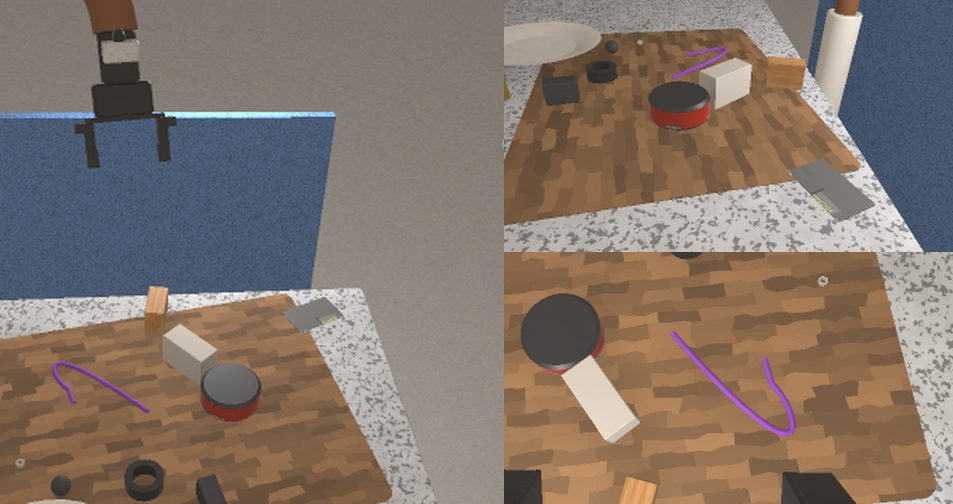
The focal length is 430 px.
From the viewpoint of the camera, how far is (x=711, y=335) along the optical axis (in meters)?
0.476

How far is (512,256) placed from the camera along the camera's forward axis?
1.541 feet

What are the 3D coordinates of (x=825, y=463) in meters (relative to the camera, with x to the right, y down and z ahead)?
(0.096, 0.084, 0.461)

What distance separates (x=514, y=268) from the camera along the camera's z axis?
467 mm

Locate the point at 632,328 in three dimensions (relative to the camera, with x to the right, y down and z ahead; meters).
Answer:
(-0.107, -0.055, 0.468)

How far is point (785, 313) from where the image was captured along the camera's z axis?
19.31 inches

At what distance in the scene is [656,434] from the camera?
0.448m

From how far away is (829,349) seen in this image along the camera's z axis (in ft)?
1.598

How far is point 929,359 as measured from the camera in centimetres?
49.8

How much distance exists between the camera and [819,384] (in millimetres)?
478

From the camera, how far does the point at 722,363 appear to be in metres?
0.471
